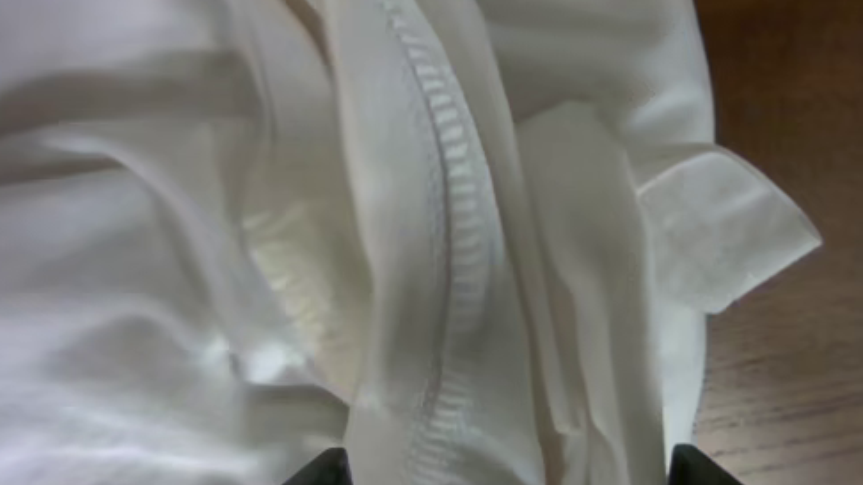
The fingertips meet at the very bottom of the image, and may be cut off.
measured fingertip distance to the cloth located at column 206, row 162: 4.2 inches
